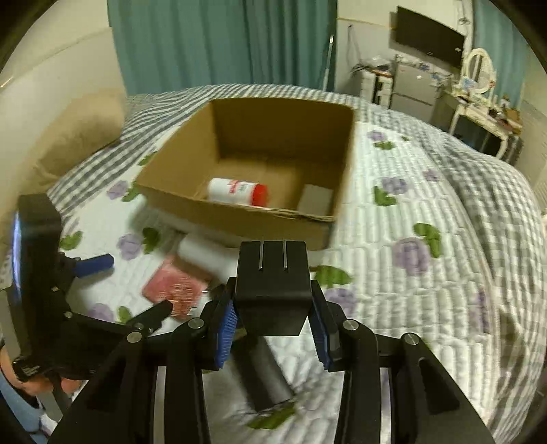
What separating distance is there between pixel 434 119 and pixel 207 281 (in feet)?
7.67

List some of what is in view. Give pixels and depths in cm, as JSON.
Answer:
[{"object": "black charger block", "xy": [272, 287], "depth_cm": 9.7}, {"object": "small grey box", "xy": [315, 199], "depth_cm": 26.5}, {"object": "open cardboard box", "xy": [253, 161], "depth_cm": 34.0}, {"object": "red cap", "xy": [259, 195], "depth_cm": 26.6}, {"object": "quilt", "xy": [427, 307], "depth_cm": 14.2}, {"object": "black cylinder", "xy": [263, 376], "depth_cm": 15.9}]

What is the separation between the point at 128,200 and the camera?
0.921ft

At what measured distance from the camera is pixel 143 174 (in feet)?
0.68

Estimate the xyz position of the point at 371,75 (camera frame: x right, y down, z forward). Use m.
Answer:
(0.794, -1.252, 1.228)

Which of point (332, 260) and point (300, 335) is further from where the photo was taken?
point (332, 260)

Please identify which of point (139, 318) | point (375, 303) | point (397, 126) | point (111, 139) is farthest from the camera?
point (397, 126)

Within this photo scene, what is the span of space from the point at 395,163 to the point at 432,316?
0.26 meters

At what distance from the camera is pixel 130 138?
1.063 feet

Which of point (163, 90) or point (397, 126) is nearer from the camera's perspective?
point (397, 126)

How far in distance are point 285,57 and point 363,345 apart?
8.087 feet

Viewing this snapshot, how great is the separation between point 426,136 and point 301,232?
46.3 cm

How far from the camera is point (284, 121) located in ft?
0.92

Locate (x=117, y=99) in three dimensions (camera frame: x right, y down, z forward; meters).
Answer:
(-0.300, -0.252, 0.265)

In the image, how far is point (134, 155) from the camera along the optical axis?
0.33 metres

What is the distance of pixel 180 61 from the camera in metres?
0.98

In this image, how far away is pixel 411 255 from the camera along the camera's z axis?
7.53 inches

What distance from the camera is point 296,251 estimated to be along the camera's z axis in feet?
0.36
